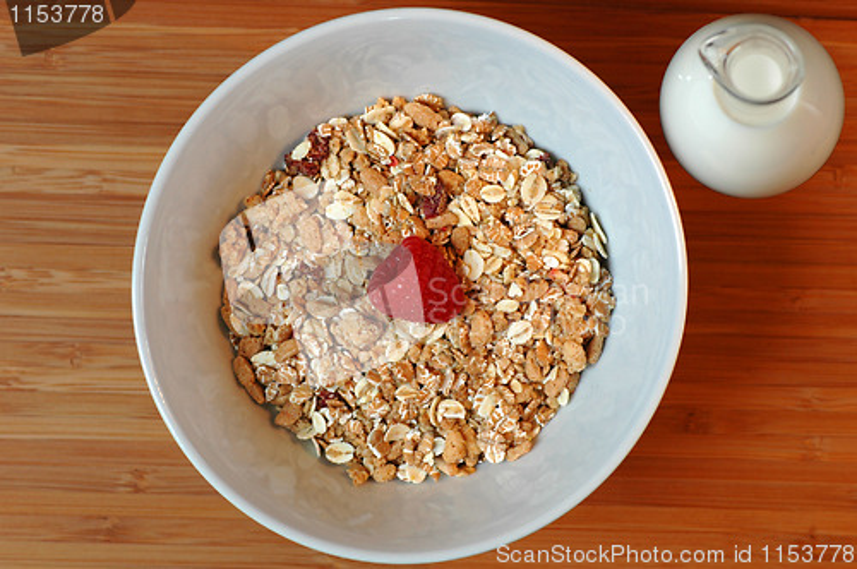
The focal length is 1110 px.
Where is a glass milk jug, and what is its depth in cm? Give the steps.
Position in the image: (751, 105)
Endpoints: (662, 86), (840, 125)
Size in the image = √((840 - 662)² + (125 - 86)²) = 182 px
Physical size ≈ 5.8 cm
Distance from the camera = focal length × physical size / size in the image = 1110 × 5.8 / 182 = 35.4 cm
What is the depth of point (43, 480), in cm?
40.2
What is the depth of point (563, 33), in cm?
40.0
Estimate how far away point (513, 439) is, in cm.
37.7
